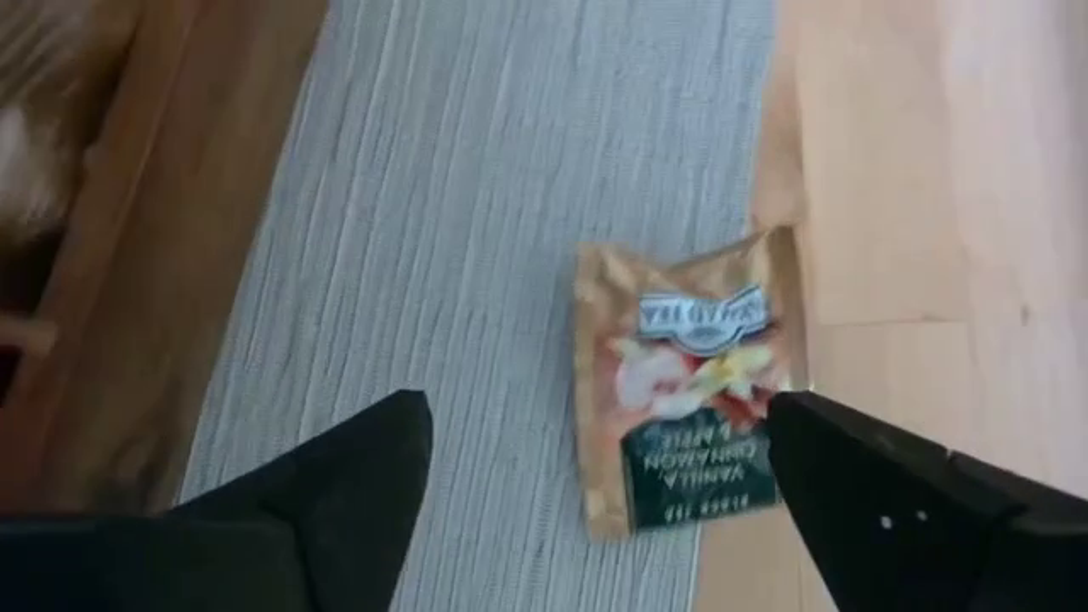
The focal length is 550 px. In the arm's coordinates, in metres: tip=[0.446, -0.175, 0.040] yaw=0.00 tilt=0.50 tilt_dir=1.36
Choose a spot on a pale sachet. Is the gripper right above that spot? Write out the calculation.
Pale sachet: at (689, 405)
Going straight down, the gripper lands at: (573, 397)
Offset right in the image ~ 0.030 m
Offset up in the image ~ -0.002 m
Image right, in the arm's axes = (cos(yaw), sin(yaw)) = (cos(0.00), sin(0.00)) = (1.000, 0.000)
Image up, in the arm's axes = (-sin(yaw), cos(yaw)) = (0.000, 1.000)
Move = offset right * image right + offset up * image up = 0.030 * (1.000, 0.000) + (-0.002) * (0.000, 1.000) = (0.030, -0.002) m
New position = tip + move = (0.446, -0.175) + (0.030, -0.002) = (0.476, -0.177) m
Distance to move = sqrt(0.030**2 + (-0.002)**2) = 0.030 m
Lined up (within 0.02 m)? 0.030 >= 0.02, so no
